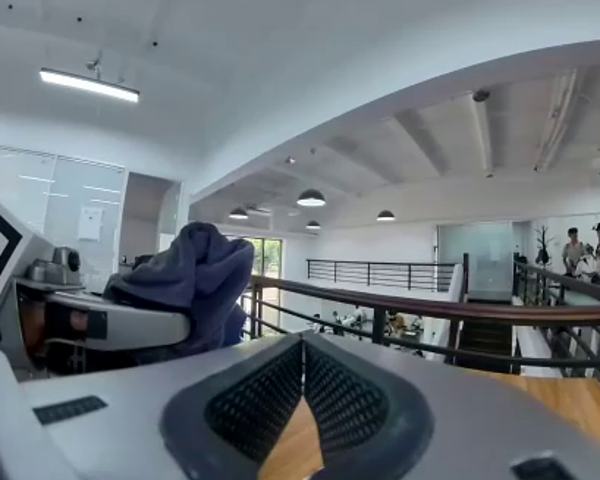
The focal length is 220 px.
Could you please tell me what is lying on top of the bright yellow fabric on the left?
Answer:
The fabric on the left is actually dark blue-grey rather than bright yellow, and nothing can be seen lying on top of it.
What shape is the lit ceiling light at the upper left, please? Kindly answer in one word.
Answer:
Rectangular
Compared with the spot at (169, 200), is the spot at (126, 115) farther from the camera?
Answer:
No.
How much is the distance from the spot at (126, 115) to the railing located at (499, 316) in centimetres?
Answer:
443 cm.
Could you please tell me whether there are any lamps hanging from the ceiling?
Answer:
Yes, several lamps are hanging from the ceiling.
